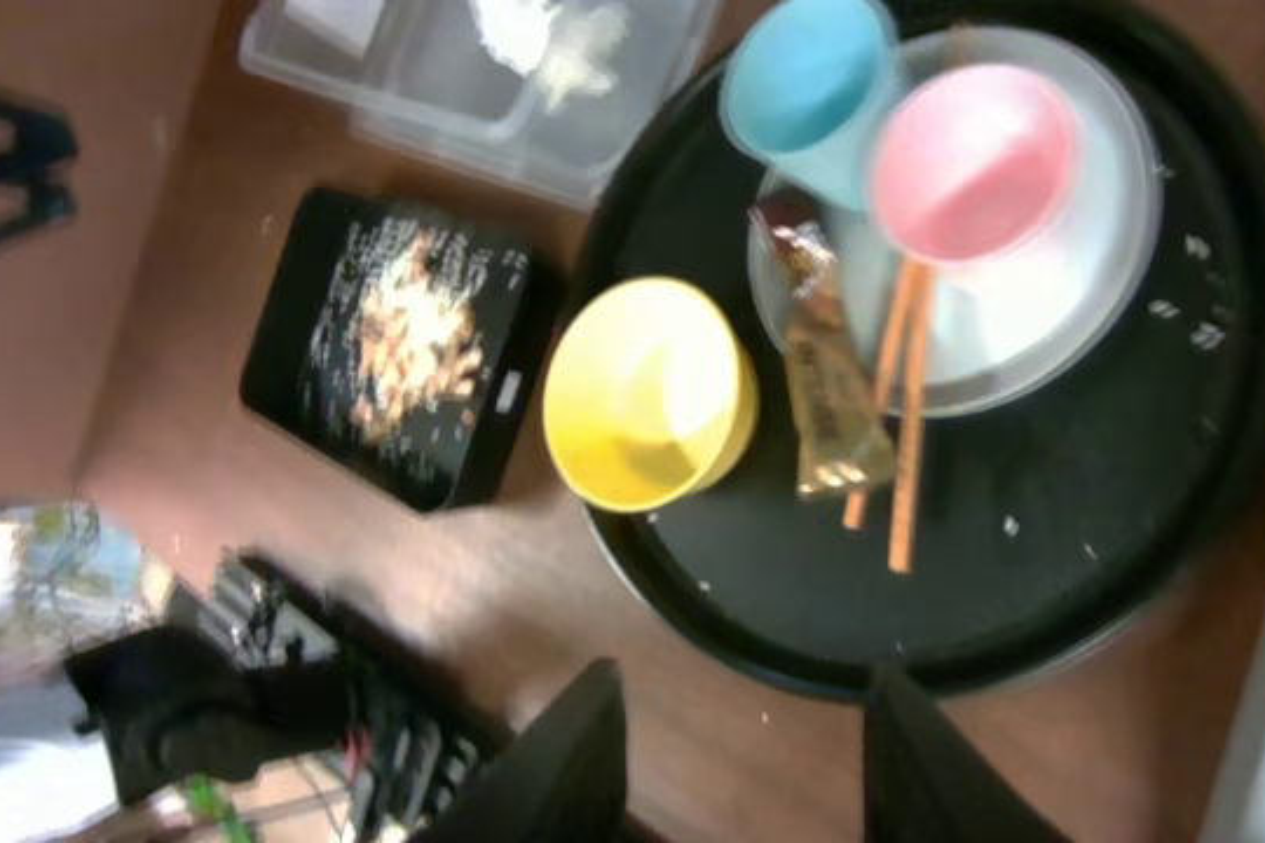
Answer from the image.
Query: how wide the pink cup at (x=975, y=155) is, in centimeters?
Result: Roughly 7.3 cm.
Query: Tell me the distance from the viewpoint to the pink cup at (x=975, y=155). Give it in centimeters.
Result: Roughly 28.4 cm.
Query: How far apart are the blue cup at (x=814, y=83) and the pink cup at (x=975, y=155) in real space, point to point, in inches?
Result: Roughly 4.0 in.
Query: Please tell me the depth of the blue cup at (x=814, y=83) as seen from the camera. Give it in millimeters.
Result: Roughly 350 mm.
